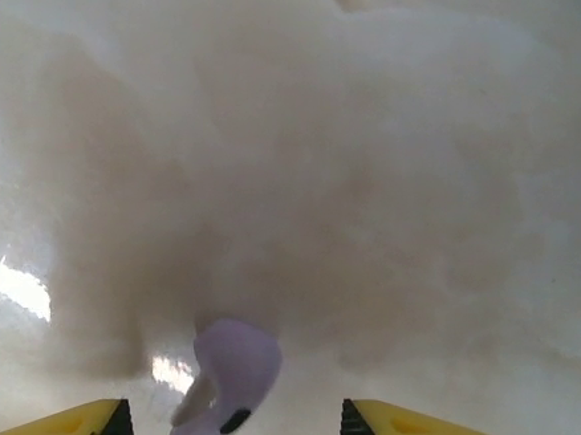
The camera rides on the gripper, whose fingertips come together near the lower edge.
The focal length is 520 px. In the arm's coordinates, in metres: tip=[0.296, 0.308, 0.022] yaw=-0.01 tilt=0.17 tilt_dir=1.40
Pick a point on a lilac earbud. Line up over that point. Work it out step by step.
Lilac earbud: at (224, 386)
Going straight down, the gripper lands at: (236, 386)
Gap right in the picture ≈ -0.002 m
Gap up in the picture ≈ 0.000 m
Picture right, in the arm's axes = (cos(yaw), sin(yaw)) = (cos(-0.01), sin(-0.01)) = (1.000, -0.010)
Picture up, in the arm's axes = (-sin(yaw), cos(yaw)) = (0.010, 1.000)
Move = gap right × picture right + gap up × picture up = -0.002 × (1.000, -0.010) + 0.000 × (0.010, 1.000) = (-0.002, 0.000) m
Target = tip + move = (0.296, 0.308) + (-0.002, 0.000) = (0.294, 0.308) m
Distance to move = √((-0.002)² + 0.000²) = 0.002 m
Lined up already (within 0.02 m)? 0.002 < 0.02, so yes
